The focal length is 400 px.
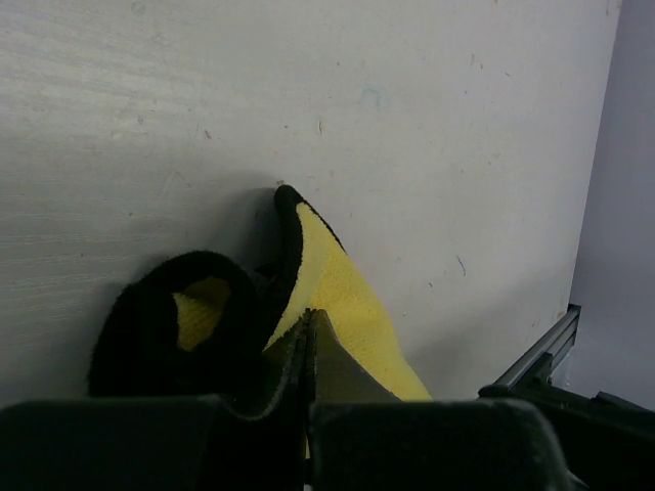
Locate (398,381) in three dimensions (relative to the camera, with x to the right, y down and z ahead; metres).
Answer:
(0.027, 0.055, 0.166)

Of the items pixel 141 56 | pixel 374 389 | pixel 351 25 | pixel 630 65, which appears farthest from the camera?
pixel 630 65

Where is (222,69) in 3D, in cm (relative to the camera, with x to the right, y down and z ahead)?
(-3.4, -5.5, 12.1)

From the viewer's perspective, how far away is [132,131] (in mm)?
105

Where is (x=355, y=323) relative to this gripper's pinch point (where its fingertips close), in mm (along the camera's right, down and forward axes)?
(17, 6, 12)

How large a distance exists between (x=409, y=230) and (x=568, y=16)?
0.322m

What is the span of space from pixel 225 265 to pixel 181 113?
0.150 ft

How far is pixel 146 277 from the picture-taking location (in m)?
0.113

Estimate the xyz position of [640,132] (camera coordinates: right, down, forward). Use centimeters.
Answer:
(45.8, -17.4, 59.1)

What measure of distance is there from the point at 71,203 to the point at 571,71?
486mm

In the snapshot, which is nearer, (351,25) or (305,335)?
(305,335)

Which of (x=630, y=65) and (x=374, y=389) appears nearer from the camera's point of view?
(x=374, y=389)

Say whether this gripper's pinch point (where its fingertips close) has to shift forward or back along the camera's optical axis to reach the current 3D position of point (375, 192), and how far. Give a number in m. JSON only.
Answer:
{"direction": "forward", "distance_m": 0.043}

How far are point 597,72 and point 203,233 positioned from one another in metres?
0.586

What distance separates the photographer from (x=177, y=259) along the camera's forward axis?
0.118m

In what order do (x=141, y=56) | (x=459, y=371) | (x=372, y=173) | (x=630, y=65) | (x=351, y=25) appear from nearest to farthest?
(x=141, y=56) < (x=351, y=25) < (x=372, y=173) < (x=459, y=371) < (x=630, y=65)

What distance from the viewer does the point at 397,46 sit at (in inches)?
7.29

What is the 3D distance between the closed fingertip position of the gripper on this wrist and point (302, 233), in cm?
3.7

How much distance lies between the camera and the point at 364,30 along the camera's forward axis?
16.7 cm

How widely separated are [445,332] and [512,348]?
0.186 meters

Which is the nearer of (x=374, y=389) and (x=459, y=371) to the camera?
(x=374, y=389)

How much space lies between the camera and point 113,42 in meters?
0.098

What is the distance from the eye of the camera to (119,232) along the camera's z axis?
10.7 cm

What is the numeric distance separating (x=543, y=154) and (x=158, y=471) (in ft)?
1.441

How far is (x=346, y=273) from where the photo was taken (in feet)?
0.521

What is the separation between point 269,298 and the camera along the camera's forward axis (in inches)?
4.42

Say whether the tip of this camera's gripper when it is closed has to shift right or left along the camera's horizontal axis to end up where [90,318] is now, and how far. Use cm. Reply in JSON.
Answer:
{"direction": "left", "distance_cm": 5.6}
